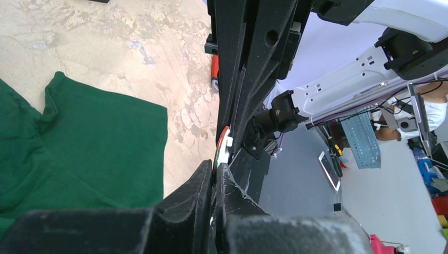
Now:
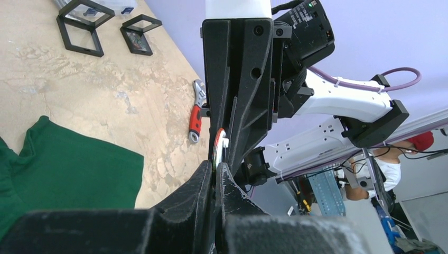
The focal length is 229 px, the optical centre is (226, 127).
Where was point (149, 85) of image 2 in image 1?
[163, 32]
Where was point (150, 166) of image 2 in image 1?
[175, 118]
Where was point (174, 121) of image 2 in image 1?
[194, 70]
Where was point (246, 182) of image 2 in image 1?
[275, 129]
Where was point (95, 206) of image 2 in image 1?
[125, 159]
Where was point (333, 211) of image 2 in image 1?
[366, 155]
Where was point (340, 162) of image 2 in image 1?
[378, 102]
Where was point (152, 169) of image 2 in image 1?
[177, 120]
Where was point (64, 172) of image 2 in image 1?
[90, 128]
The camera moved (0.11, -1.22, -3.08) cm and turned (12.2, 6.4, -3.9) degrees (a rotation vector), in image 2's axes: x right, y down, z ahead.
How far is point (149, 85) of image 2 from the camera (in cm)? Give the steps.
Match in image 1: (163, 32)
Lens distortion: small
Without the rotation = (163, 32) rotated by (-12.2, -6.4, 3.9) degrees = (144, 78)
Parallax in y = 78 - 85 = -7 px, too small to triangulate
Depth: about 56.2 cm
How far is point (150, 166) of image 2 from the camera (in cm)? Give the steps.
Match in image 1: (175, 118)
Lens distortion: small
Without the rotation = (175, 118) rotated by (-12.2, -6.4, 3.9) degrees = (145, 163)
Parallax in x = 145 - 150 = -5 px, too small to triangulate
Depth: about 46.3 cm
